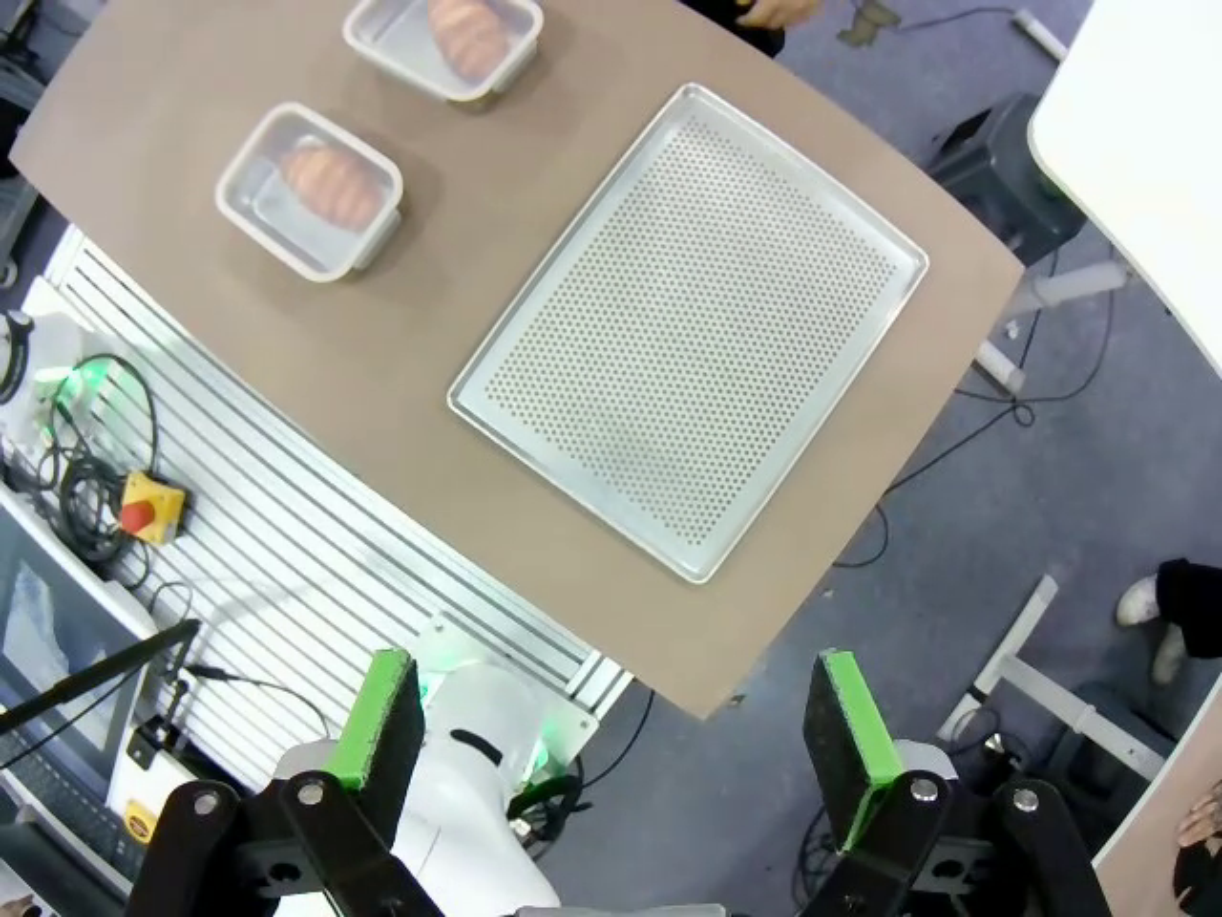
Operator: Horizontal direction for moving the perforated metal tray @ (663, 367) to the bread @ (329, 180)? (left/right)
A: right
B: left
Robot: B: left
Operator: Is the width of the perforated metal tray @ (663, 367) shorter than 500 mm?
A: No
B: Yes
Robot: B: Yes
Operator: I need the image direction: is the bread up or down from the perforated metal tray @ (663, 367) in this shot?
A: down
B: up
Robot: B: up
